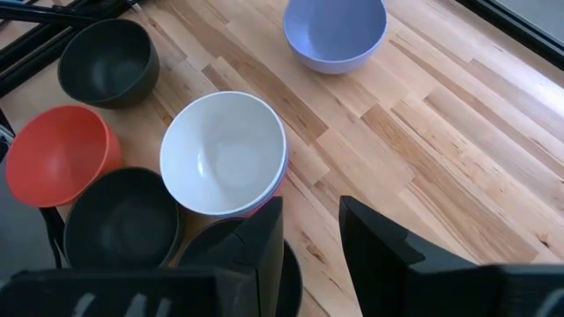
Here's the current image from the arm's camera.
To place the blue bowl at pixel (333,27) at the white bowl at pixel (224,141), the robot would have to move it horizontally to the left in the image.
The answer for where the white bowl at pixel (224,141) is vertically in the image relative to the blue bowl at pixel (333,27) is down.
